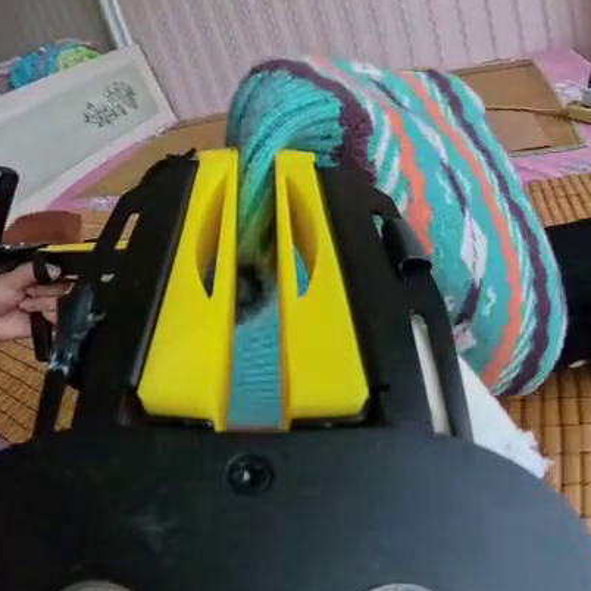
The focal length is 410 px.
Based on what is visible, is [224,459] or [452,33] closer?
[224,459]

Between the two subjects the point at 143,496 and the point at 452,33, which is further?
the point at 452,33

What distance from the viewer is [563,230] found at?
57.2 centimetres

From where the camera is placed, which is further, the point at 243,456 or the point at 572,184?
the point at 572,184

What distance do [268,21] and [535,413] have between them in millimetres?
2168

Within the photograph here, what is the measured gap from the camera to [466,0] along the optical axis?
1.548 m

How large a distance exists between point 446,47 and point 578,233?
167.7 centimetres

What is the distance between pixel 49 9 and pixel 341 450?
286.0cm

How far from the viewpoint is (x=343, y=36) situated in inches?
72.39

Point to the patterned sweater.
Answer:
(427, 194)

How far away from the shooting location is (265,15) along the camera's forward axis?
6.075 feet

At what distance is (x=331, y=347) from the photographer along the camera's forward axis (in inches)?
2.93

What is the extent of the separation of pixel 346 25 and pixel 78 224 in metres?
1.632

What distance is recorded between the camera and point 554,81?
1327 millimetres

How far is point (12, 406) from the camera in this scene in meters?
0.776

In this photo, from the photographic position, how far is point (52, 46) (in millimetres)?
1841

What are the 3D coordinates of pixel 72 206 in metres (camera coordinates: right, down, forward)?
(-0.994, -0.345, 1.644)

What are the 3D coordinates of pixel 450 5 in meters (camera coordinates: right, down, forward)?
(0.817, -1.333, 1.586)
